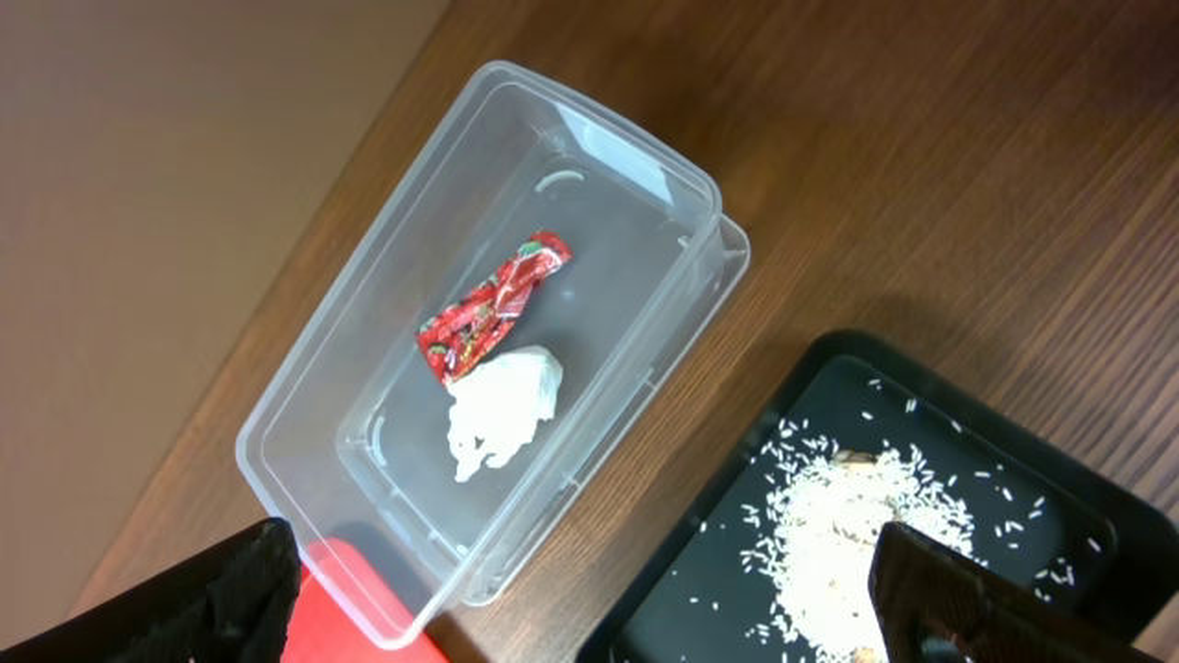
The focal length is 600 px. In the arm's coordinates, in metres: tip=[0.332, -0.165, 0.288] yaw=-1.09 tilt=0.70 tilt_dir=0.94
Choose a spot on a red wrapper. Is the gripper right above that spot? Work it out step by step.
Red wrapper: pixel (489, 306)
Where the gripper would land: (754, 471)
Offset right in the picture ≈ -0.179 m
Offset up in the picture ≈ 0.115 m
Picture right, in the arm's axes = (cos(yaw), sin(yaw)) = (cos(-1.09), sin(-1.09)) = (0.462, -0.887)
Picture up, in the arm's axes = (-sin(yaw), cos(yaw)) = (0.887, 0.462)
Move = offset right × picture right + offset up × picture up = -0.179 × (0.462, -0.887) + 0.115 × (0.887, 0.462) = (0.019, 0.212) m
Goal = tip + move = (0.332, -0.165) + (0.019, 0.212) = (0.351, 0.047) m
Length of the move = √(0.019² + 0.212²) = 0.213 m
Lined up (within 0.02 m)? 0.213 ≥ 0.02, so no
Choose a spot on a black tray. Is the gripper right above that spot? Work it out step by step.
Black tray: pixel (728, 581)
Where the gripper would land: (754, 471)
Offset right in the picture ≈ -0.018 m
Offset up in the picture ≈ -0.065 m
Picture right, in the arm's axes = (cos(yaw), sin(yaw)) = (cos(-1.09), sin(-1.09)) = (0.462, -0.887)
Picture up, in the arm's axes = (-sin(yaw), cos(yaw)) = (0.887, 0.462)
Move = offset right × picture right + offset up × picture up = -0.018 × (0.462, -0.887) + (-0.065) × (0.887, 0.462) = (-0.066, -0.014) m
Goal = tip + move = (0.332, -0.165) + (-0.066, -0.014) = (0.266, -0.179) m
Length of the move = √((-0.066)² + (-0.014)²) = 0.067 m
Lined up (within 0.02 m)? 0.067 ≥ 0.02, so no
